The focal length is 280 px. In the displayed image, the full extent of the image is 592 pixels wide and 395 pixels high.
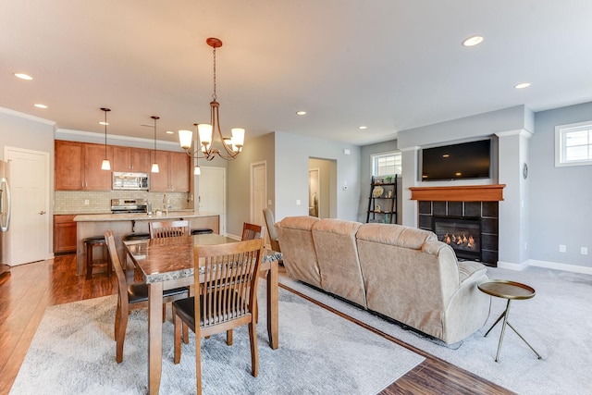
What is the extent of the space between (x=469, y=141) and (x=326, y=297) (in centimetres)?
409

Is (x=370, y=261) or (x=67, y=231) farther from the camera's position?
(x=67, y=231)

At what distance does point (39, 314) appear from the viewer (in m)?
2.88

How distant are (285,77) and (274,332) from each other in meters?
2.75

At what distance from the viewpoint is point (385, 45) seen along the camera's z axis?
2.66m

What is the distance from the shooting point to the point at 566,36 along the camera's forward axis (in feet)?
8.29

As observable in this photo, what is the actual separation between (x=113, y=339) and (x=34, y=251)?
411cm

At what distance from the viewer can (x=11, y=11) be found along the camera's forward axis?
2.14m

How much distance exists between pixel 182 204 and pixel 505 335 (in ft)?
23.1

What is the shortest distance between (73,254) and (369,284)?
6101mm

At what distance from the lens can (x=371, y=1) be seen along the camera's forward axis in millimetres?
2045

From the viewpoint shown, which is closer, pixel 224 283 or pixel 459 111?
pixel 224 283

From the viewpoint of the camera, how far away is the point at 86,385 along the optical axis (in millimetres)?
1822

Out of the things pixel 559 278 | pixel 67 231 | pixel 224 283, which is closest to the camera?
pixel 224 283

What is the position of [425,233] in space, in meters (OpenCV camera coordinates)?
(1.04, 0.29, 2.25)

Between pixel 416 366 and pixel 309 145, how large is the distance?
5.30m

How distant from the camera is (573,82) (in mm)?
3590

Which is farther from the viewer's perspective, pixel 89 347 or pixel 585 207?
pixel 585 207

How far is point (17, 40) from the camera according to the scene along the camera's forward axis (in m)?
2.52

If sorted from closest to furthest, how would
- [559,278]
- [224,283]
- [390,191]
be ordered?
[224,283], [559,278], [390,191]

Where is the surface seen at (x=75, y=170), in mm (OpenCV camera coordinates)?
(-4704, -572, 5988)

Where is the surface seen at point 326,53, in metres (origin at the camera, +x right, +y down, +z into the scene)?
(0.31, -1.44, 2.80)

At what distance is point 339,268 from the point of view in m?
3.00
